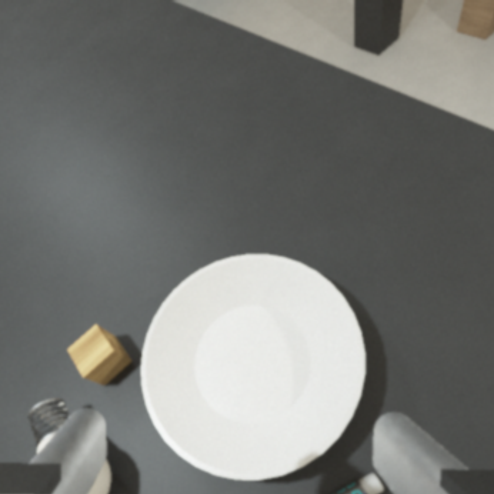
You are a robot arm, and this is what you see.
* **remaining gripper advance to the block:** 6 inches
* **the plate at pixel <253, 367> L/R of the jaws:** right
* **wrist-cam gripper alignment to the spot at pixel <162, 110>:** left 3 inches; up 9 inches
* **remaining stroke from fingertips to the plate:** 5 inches
